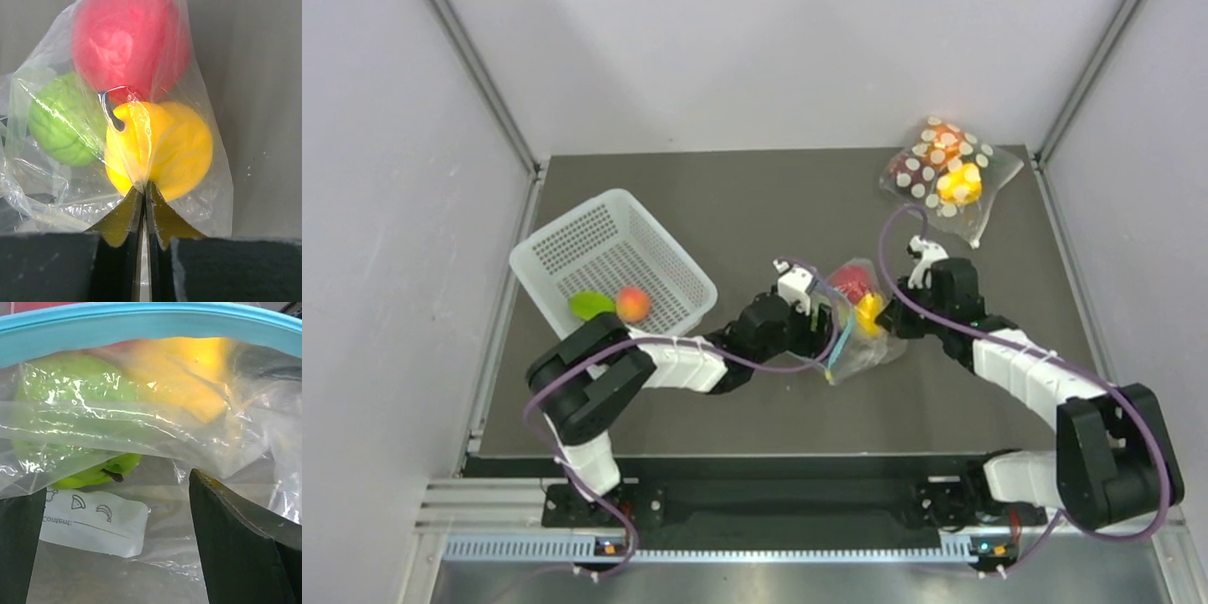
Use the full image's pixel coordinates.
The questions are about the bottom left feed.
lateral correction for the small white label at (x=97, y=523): left
